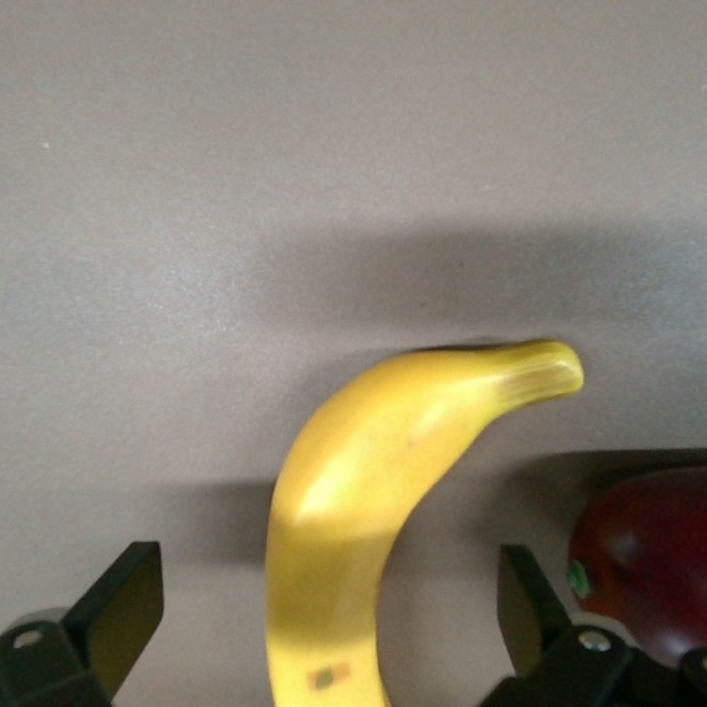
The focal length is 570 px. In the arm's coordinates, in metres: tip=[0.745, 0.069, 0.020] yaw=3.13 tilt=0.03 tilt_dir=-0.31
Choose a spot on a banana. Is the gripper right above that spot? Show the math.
Banana: pixel (363, 503)
Spot straight below the gripper: (329, 575)
Gap right in the picture ≈ 0.011 m
Gap up in the picture ≈ 0.025 m
Picture right, in the arm's axes = (cos(yaw), sin(yaw)) = (cos(3.13), sin(3.13)) = (-1.000, 0.012)
Picture up, in the arm's axes = (-sin(yaw), cos(yaw)) = (-0.012, -1.000)
Move = gap right · picture right + gap up · picture up = 0.011 · (-1.000, 0.012) + 0.025 · (-0.012, -1.000) = (-0.011, -0.025) m
Target = tip + move = (0.745, 0.069) + (-0.011, -0.025) = (0.734, 0.044) m
Length of the move = √((-0.011)² + (-0.025)²) = 0.027 m
Lined up (within 0.02 m)? 0.027 ≥ 0.02, so no
